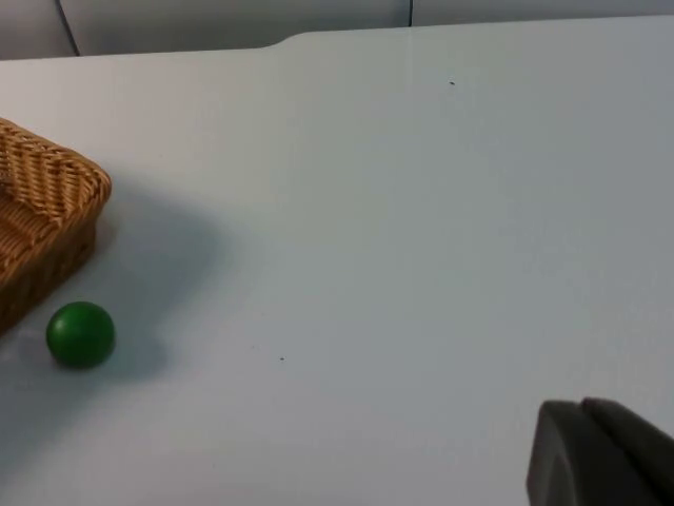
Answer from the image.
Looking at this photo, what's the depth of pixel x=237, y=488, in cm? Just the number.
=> 39.9
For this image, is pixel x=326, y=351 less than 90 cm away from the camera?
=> Yes.
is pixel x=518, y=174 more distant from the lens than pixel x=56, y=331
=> Yes.
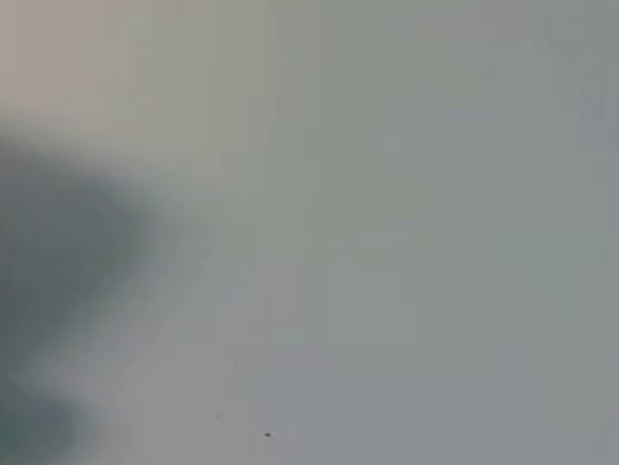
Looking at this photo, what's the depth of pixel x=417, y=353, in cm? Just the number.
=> 48.0
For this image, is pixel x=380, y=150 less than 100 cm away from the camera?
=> Yes.
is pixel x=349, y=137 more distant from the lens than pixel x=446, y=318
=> Yes.
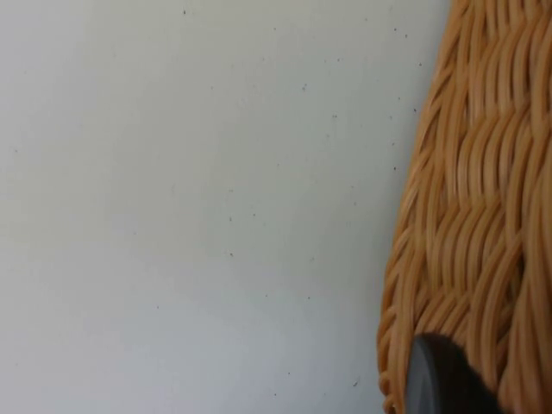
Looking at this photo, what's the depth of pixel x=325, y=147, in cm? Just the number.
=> 21.7
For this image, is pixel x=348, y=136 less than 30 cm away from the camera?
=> Yes.
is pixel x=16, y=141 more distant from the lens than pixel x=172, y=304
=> No.
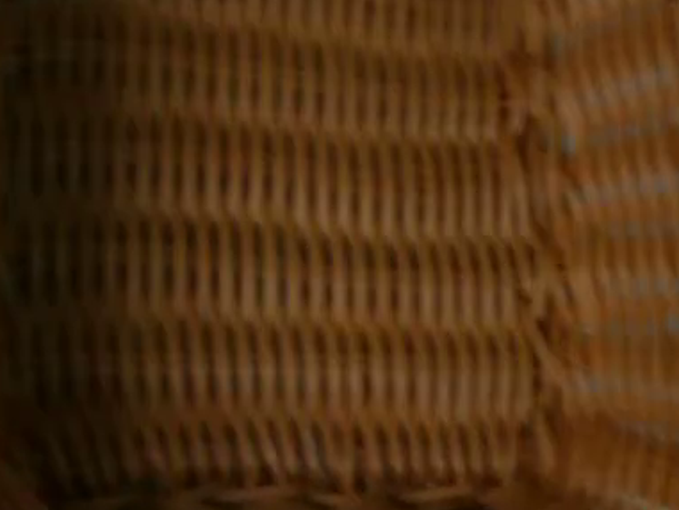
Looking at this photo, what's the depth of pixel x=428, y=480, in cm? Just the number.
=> 28.2
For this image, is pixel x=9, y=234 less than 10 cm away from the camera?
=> No.
